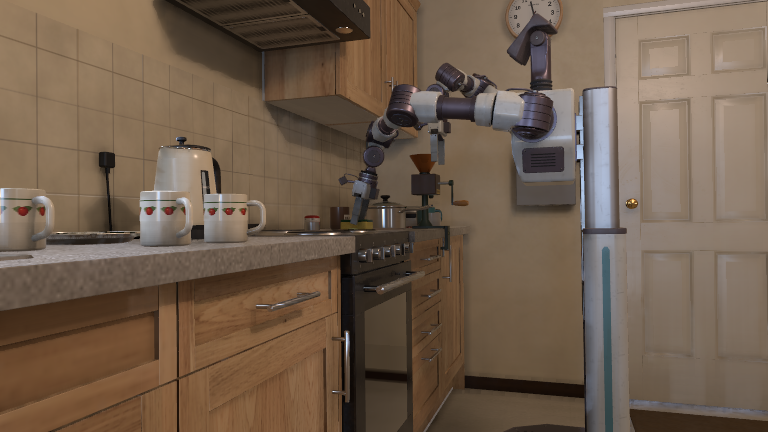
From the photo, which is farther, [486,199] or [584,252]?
[486,199]

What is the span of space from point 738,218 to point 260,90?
235.2cm

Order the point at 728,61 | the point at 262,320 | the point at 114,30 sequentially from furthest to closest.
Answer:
the point at 728,61, the point at 114,30, the point at 262,320

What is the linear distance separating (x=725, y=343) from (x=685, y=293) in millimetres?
297

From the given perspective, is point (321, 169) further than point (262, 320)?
Yes

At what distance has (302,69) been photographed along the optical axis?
2.074 metres

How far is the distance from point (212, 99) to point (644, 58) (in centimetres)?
220.2

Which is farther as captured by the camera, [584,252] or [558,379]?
[558,379]

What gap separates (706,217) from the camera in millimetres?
2713

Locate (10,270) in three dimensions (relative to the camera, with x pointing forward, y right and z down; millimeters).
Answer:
(506, -347, 51)

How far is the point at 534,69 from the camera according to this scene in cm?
164.0

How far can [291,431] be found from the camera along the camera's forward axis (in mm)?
1124

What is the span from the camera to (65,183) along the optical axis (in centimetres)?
127.7

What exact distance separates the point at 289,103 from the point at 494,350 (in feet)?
5.800

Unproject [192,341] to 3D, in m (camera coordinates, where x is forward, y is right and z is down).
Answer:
(0.815, -0.287, 0.188)

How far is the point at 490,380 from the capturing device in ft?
9.886

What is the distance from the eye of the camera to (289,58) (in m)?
2.091

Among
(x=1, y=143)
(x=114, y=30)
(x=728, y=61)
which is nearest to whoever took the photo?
(x=1, y=143)

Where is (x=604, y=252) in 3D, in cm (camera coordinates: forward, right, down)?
(149.5, 60.6, 10.0)

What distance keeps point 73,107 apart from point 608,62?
2.517 metres

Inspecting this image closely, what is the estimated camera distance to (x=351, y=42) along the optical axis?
2165 mm

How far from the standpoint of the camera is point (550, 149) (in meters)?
1.520

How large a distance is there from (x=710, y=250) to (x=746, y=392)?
0.707m
